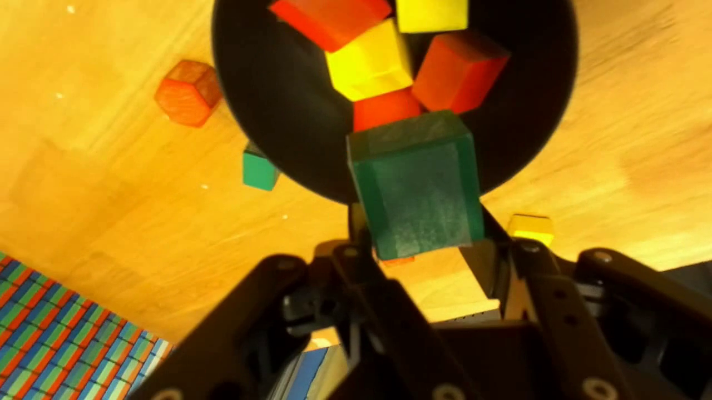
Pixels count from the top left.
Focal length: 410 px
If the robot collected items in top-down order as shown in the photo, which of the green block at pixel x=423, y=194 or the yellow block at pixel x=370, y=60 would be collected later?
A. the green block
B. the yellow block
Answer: A
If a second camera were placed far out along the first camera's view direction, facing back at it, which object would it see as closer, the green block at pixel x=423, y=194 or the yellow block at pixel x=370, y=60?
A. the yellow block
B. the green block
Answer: A
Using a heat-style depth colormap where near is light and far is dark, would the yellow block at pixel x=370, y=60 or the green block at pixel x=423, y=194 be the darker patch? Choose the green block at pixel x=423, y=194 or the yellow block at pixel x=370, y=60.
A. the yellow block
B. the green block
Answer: A
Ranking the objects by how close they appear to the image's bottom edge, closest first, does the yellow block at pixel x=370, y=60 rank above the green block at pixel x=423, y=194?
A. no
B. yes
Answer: A
